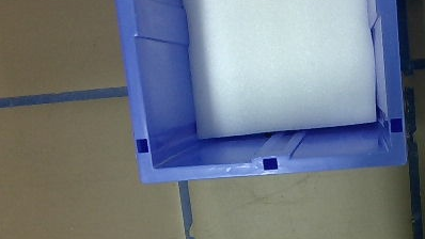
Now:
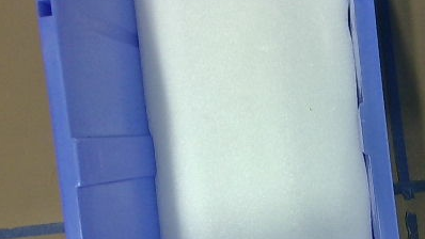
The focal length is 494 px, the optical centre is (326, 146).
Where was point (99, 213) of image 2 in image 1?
[150, 64]
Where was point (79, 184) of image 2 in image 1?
[136, 34]
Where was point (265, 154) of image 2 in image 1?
[285, 28]
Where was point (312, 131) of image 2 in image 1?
[327, 9]
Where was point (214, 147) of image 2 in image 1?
[240, 21]
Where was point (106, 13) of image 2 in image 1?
out of view
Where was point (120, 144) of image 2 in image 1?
[162, 10]
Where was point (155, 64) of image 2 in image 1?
out of view
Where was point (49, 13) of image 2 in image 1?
out of view
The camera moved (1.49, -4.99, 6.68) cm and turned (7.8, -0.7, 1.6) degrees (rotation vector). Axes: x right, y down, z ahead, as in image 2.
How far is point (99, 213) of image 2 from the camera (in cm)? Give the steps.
Same point in image 1: (150, 64)
Lens distortion: small
Corrected for the turn = (150, 64) rotated by (-7.8, 0.7, -1.6) degrees = (158, 137)
Disparity in y = 137 − 213 = -76 px
Pixels from centre = 137 − 146 = -9 px
Depth = (focal length × move down − pixels from centre × move ahead) / disparity = (494 × (-4.99) − (-9) × 6.68) / (-76) = (-2465.06 − (-60.12)) / (-76) = -2404.94 / (-76) = 31.6 cm
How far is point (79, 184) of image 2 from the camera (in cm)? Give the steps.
Same point in image 1: (136, 34)
Lens distortion: small
Corrected for the turn = (136, 34) rotated by (-7.8, 0.7, -1.6) degrees = (145, 108)
Disparity in y = 108 − 184 = -76 px
Pixels from centre = 108 − 146 = -38 px
Depth = (focal length × move down − pixels from centre × move ahead) / disparity = (494 × (-4.99) − (-38) × 6.68) / (-76) = (-2465.06 − (-253.84)) / (-76) = -2211.22 / (-76) = 29.1 cm
